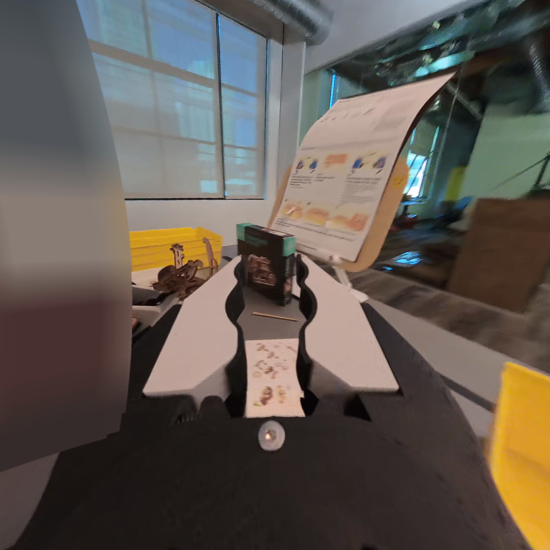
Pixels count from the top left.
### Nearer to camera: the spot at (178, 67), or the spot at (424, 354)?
The spot at (424, 354)

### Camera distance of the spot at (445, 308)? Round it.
213 centimeters

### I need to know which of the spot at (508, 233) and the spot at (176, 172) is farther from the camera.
The spot at (176, 172)

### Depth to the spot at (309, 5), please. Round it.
245 centimeters

